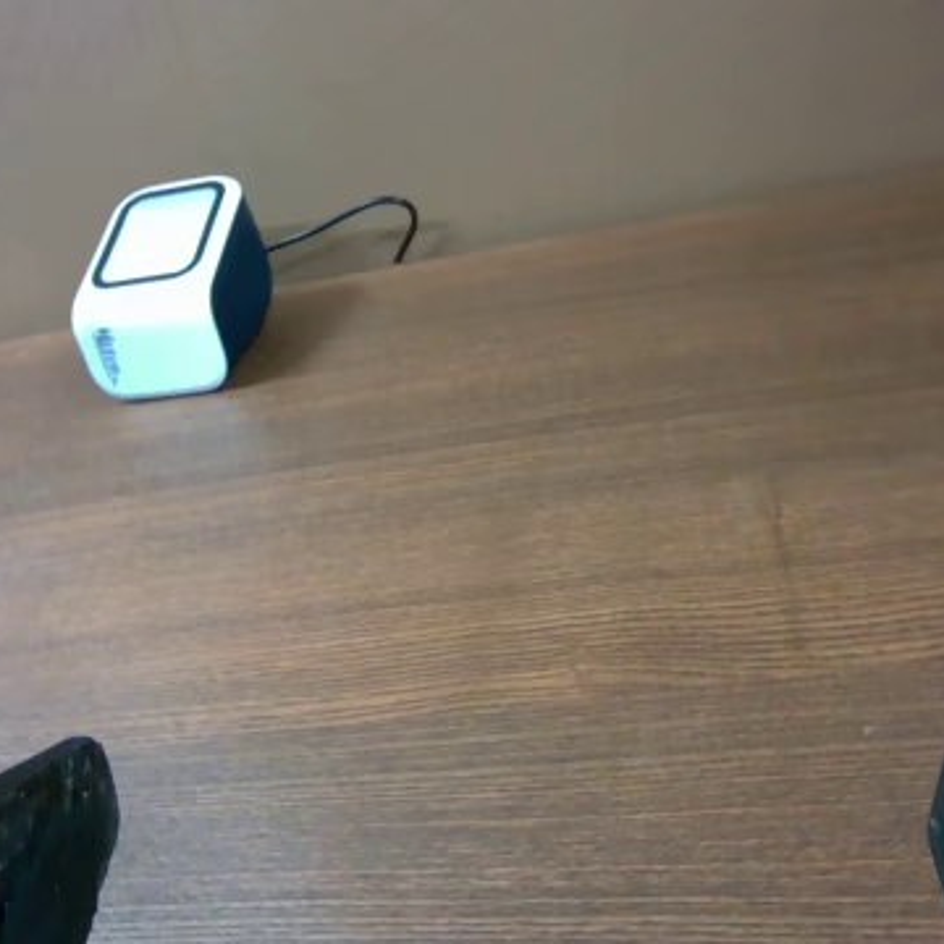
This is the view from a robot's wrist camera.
the white barcode scanner near (174, 292) grasp width: 114 mm
camera range to the white barcode scanner near (174, 292): 468 mm
